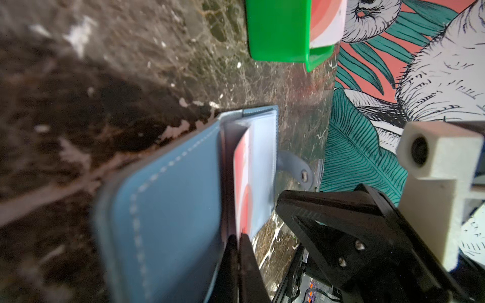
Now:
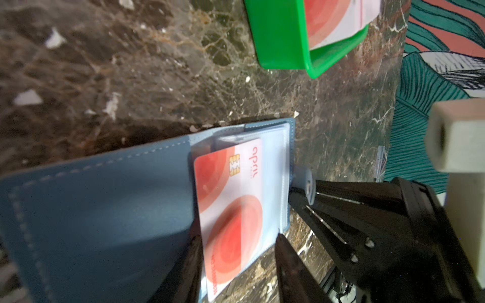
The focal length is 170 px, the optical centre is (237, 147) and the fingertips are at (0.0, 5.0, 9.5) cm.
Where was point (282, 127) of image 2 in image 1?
[271, 114]
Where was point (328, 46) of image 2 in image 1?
[314, 49]
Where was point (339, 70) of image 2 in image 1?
[301, 85]
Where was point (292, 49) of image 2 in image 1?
[291, 40]
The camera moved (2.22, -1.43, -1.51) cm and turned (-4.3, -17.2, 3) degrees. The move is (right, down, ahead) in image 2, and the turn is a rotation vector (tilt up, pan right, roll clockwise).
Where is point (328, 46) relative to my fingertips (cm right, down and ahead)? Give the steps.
In image 1: (314, 49)
Lens distortion: small
Without the rotation = (314, 49) rotated by (4.3, 17.2, -3) degrees = (387, 0)
Parallax in x = 387 - 328 = 59 px
Pixels from centre = 387 - 237 = 150 px
Depth = (focal length * move right - pixels from centre * move ahead) / parallax = (170 * 2.22 - 150 * (-1.51)) / 59 = (377.4 - (-226.5)) / 59 = 603.9 / 59 = 10.2 cm
Right of the camera ~ 5.4 cm
Down from the camera ~ -5.7 cm
From the fingertips = (right, down, depth) - fingertips = (5.4, -5.7, 10.2) - (0.0, 5.0, 9.5) = (5.4, -10.7, 0.7) cm
Would closing now pinch that exact spot? no
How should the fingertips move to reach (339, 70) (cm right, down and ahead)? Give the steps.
In image 1: (301, 85)
Lens distortion: small
Without the rotation = (301, 85) rotated by (4.3, 17.2, -3) degrees = (368, 51)
Parallax in x = 368 - 339 = 29 px
Pixels from centre = 368 - 237 = 131 px
Depth = (focal length * move right - pixels from centre * move ahead) / parallax = (170 * 2.22 - 131 * (-1.51)) / 29 = (377.4 - (-197.81)) / 29 = 575.21 / 29 = 19.8 cm
Right of the camera ~ 11.9 cm
Down from the camera ~ -8.4 cm
From the fingertips = (right, down, depth) - fingertips = (11.9, -8.4, 19.8) - (0.0, 5.0, 9.5) = (11.9, -13.4, 10.3) cm
Would closing now pinch that exact spot? no
